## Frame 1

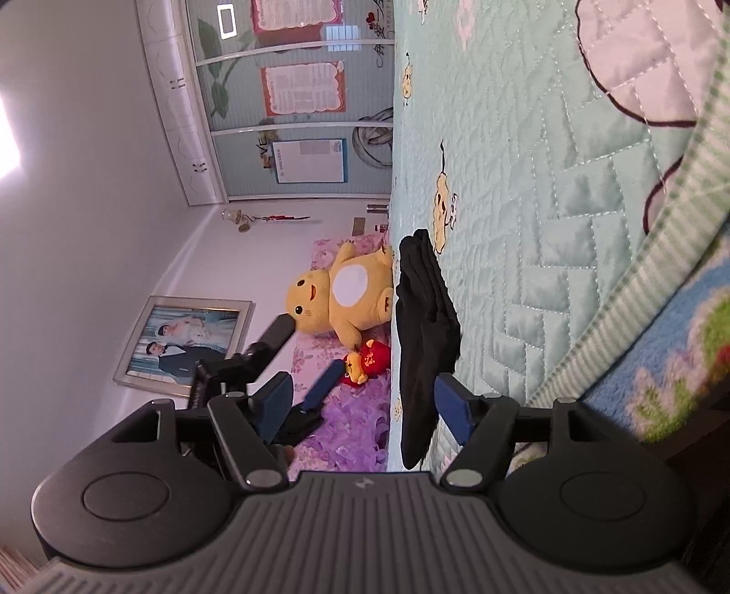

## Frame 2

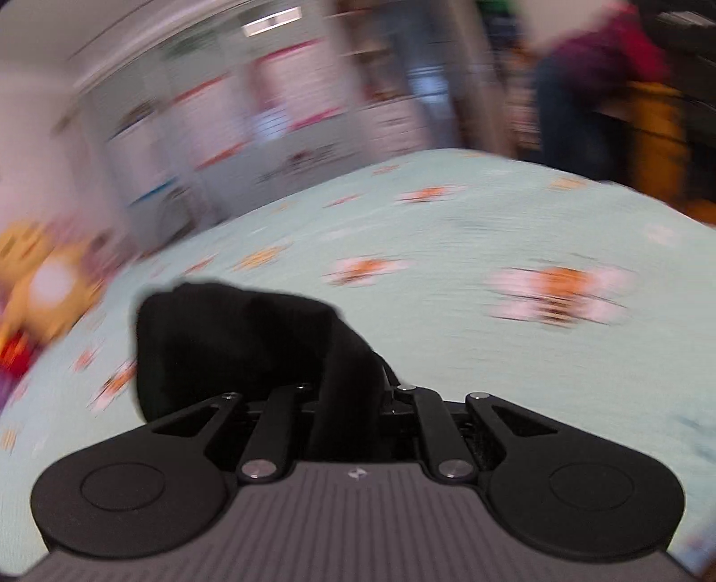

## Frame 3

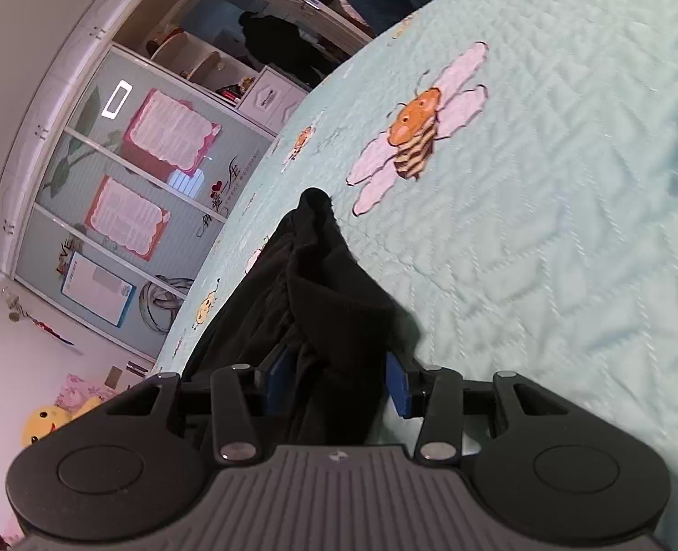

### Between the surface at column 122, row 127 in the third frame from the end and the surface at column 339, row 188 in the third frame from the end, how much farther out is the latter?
1.12 m

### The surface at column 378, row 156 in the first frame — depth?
2.66 m

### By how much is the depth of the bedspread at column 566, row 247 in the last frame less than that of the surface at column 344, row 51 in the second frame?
1.87 m

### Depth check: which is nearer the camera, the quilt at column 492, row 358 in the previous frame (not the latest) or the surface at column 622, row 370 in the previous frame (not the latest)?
The surface at column 622, row 370 in the previous frame (not the latest)

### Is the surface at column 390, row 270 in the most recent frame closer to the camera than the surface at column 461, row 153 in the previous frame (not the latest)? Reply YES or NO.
YES

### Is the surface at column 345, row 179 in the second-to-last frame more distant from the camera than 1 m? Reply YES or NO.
YES

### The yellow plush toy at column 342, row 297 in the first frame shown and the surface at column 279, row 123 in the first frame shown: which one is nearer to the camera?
The yellow plush toy at column 342, row 297 in the first frame shown

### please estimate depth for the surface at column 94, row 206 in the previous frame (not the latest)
1.88 m

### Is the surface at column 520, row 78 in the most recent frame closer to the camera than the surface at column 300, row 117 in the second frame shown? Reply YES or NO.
YES

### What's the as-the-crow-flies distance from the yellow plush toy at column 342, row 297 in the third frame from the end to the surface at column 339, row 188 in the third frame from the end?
1.56 m

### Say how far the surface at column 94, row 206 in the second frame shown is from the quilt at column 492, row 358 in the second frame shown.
2.76 m

